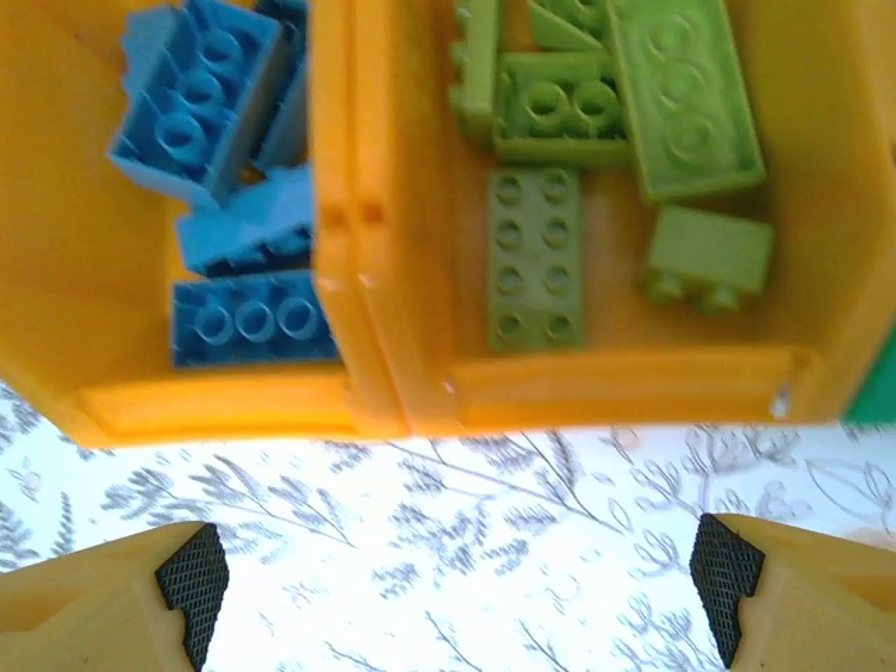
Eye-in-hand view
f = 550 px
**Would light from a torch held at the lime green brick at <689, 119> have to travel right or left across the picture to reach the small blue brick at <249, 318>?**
left

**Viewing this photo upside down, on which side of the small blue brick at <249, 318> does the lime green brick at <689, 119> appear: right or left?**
left

